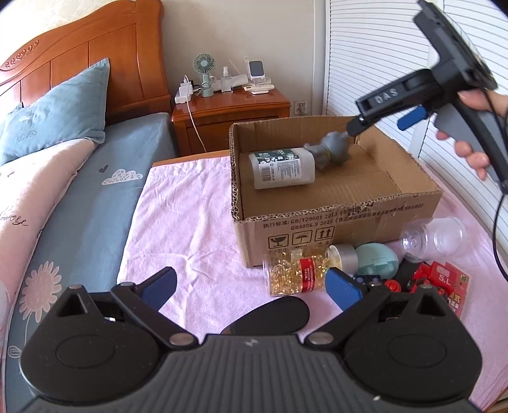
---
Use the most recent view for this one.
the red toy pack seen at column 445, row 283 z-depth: 17.2cm
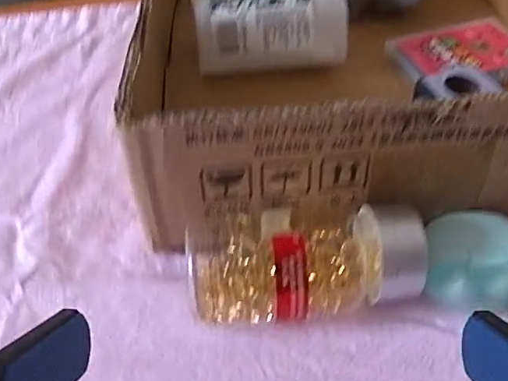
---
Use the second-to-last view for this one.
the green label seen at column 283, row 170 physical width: 5.5cm
